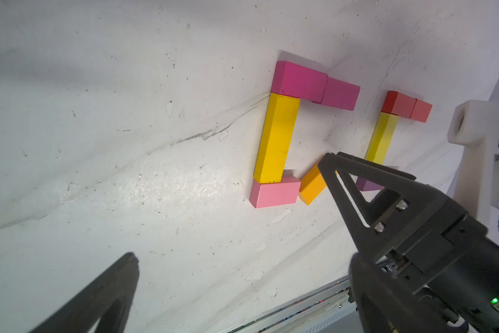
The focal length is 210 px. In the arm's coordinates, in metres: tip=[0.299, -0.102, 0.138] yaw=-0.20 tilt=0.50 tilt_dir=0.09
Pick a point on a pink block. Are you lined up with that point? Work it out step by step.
Pink block: at (273, 193)
Going straight down, the gripper lands at: (186, 164)
Gap right in the image: about 0.089 m
Gap up in the image: about -0.048 m
Image right, in the arm's axes = (cos(yaw), sin(yaw)) = (cos(-0.20), sin(-0.20)) = (0.980, -0.199)
Image up, in the arm's axes = (-sin(yaw), cos(yaw)) = (0.199, 0.980)
Move = gap right * image right + gap up * image up = 0.089 * (0.980, -0.199) + (-0.048) * (0.199, 0.980) = (0.078, -0.065) m
Target = tip + move = (0.299, -0.102) + (0.078, -0.065) = (0.377, -0.167) m
Length of the move = sqrt(0.078^2 + (-0.065)^2) = 0.102 m
Lined up (within 0.02 m)? 0.102 >= 0.02, so no
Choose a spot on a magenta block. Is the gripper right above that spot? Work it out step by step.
Magenta block: at (342, 92)
Going straight down, the gripper lands at: (186, 164)
Gap right in the image: about 0.177 m
Gap up in the image: about 0.051 m
Image right, in the arm's axes = (cos(yaw), sin(yaw)) = (cos(-0.20), sin(-0.20)) = (0.980, -0.199)
Image up, in the arm's axes = (-sin(yaw), cos(yaw)) = (0.199, 0.980)
Move = gap right * image right + gap up * image up = 0.177 * (0.980, -0.199) + 0.051 * (0.199, 0.980) = (0.184, 0.015) m
Target = tip + move = (0.299, -0.102) + (0.184, 0.015) = (0.483, -0.087) m
Length of the move = sqrt(0.184^2 + 0.015^2) = 0.185 m
Lined up (within 0.02 m)? 0.185 >= 0.02, so no
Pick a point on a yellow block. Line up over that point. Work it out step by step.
Yellow block: at (283, 105)
Going straight down, the gripper lands at: (186, 164)
Gap right in the image: about 0.096 m
Gap up in the image: about 0.044 m
Image right, in the arm's axes = (cos(yaw), sin(yaw)) = (cos(-0.20), sin(-0.20)) = (0.980, -0.199)
Image up, in the arm's axes = (-sin(yaw), cos(yaw)) = (0.199, 0.980)
Move = gap right * image right + gap up * image up = 0.096 * (0.980, -0.199) + 0.044 * (0.199, 0.980) = (0.103, 0.024) m
Target = tip + move = (0.299, -0.102) + (0.103, 0.024) = (0.402, -0.078) m
Length of the move = sqrt(0.103^2 + 0.024^2) = 0.106 m
Lined up already (within 0.02 m)? 0.106 >= 0.02, so no
